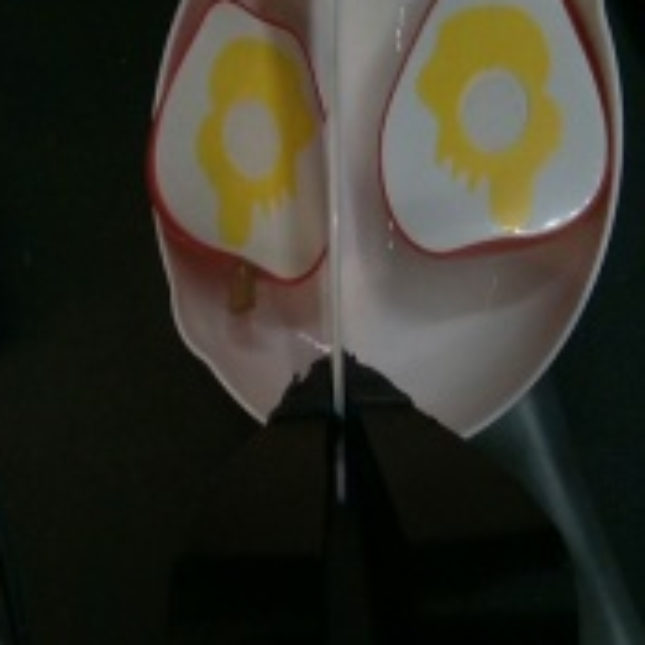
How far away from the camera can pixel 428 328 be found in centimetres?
16.7

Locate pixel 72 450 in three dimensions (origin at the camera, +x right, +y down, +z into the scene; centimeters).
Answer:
(-8.7, 3.3, 19.9)

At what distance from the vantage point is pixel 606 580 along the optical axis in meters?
0.163

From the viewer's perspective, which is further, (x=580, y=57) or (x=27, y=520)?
(x=27, y=520)

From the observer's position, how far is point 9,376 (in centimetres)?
20.2

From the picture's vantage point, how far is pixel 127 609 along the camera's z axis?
198mm

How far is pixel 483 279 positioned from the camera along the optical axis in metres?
0.163

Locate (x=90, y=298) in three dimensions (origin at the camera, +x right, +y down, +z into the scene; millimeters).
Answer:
(-78, -6, 194)

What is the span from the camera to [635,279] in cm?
16.2

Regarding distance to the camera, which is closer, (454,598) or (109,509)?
(454,598)

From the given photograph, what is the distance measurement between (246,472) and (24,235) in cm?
14.6

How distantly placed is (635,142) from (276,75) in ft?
0.325

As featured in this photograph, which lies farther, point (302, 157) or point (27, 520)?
point (27, 520)

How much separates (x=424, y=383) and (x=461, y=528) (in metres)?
0.084

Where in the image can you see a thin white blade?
[331, 79]

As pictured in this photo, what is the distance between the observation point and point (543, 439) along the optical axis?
16.4 cm

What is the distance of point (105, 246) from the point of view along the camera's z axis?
0.192m

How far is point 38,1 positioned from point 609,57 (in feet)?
0.575
